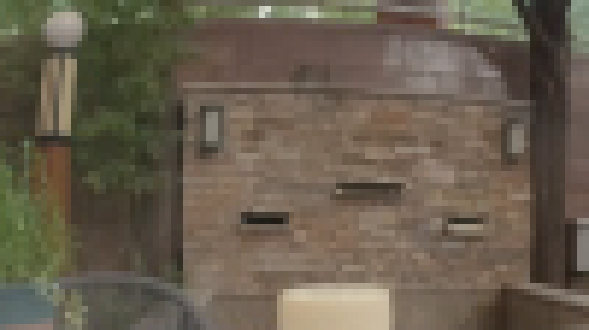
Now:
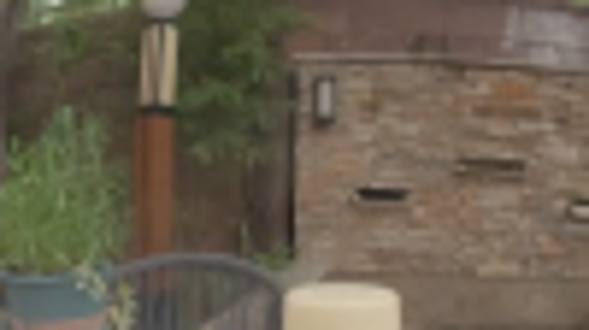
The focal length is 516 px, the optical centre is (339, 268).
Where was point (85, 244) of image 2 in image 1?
[43, 258]
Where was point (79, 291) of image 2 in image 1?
[40, 298]
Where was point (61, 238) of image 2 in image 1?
[20, 254]
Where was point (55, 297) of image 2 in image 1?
[16, 305]
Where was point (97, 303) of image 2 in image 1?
[54, 309]
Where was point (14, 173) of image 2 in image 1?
out of view
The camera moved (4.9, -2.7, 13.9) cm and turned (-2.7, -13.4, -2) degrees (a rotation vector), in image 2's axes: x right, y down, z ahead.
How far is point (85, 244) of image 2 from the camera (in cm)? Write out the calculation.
In image 1: (43, 258)
Lens distortion: too large to triangulate
Depth ≈ 54.9 cm
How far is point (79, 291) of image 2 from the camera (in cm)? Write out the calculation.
In image 1: (40, 298)
Lens distortion: too large to triangulate
Depth ≈ 54.7 cm
